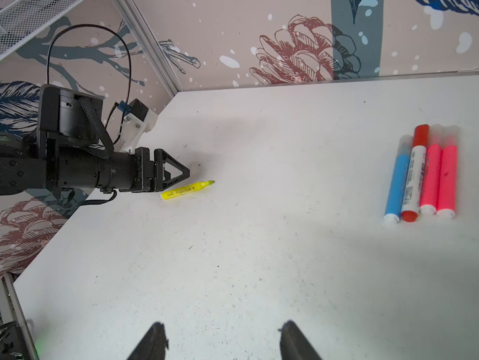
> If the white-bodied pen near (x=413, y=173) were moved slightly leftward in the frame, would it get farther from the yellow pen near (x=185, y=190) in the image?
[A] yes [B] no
B
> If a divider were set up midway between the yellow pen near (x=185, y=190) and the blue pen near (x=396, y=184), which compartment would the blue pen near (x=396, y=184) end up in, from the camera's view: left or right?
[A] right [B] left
A
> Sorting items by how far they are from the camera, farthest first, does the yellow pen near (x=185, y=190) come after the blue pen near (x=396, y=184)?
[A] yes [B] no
B
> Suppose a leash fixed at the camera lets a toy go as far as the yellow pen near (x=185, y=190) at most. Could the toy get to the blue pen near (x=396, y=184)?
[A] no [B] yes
B
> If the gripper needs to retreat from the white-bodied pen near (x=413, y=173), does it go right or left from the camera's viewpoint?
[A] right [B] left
B
